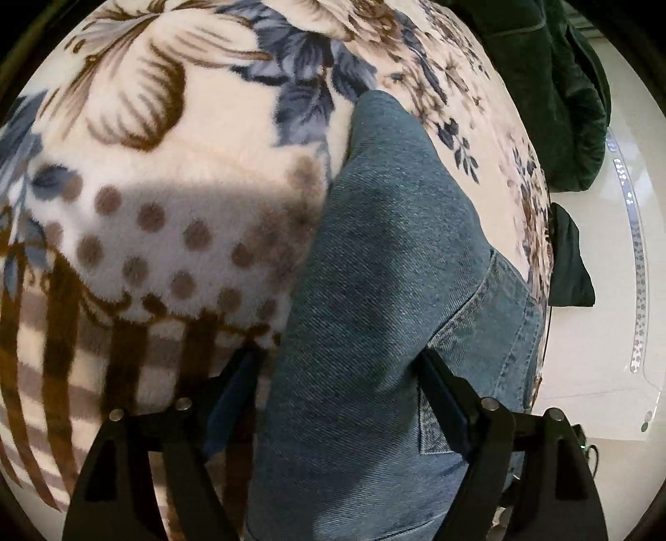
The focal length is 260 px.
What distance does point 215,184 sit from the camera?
0.082 m

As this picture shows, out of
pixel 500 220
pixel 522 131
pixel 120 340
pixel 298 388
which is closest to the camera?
pixel 120 340

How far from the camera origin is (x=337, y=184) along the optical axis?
10.8cm

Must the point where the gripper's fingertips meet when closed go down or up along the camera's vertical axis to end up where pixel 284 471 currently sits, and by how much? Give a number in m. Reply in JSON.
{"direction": "down", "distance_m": 0.041}

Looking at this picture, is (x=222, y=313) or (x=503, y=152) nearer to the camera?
(x=222, y=313)

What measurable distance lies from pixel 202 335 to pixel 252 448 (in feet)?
0.195

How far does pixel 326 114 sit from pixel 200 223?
0.081 metres

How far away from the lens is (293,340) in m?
0.097

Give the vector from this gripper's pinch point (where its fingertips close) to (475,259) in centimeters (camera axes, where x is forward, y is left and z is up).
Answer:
(1.0, -8.8, 5.0)

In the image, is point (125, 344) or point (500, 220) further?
point (500, 220)

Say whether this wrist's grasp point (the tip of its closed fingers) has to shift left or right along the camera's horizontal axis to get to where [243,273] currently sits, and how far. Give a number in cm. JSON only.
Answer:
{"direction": "left", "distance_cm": 3.2}

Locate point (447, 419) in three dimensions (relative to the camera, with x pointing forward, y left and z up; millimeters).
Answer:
(77, -42, -49)

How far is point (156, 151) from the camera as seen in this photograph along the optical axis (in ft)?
0.224

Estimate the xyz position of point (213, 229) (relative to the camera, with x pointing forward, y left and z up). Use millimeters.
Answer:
(83, 42, 19)

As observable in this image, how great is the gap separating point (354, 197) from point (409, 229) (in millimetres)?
28

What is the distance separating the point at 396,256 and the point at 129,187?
0.356 ft

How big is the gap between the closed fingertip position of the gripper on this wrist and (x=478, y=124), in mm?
283

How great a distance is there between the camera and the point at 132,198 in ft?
0.215

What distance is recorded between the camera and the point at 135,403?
0.066 m

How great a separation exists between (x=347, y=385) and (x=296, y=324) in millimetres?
31

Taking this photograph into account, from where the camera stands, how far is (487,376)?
155mm

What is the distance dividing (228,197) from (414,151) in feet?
0.306

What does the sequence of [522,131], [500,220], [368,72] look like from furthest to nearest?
[522,131] → [500,220] → [368,72]

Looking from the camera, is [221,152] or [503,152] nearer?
[221,152]

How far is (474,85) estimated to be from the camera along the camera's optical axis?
22.8 centimetres

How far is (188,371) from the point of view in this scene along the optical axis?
0.257 ft

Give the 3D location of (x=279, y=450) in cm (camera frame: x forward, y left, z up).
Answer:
(8.5, 2.1, -6.7)
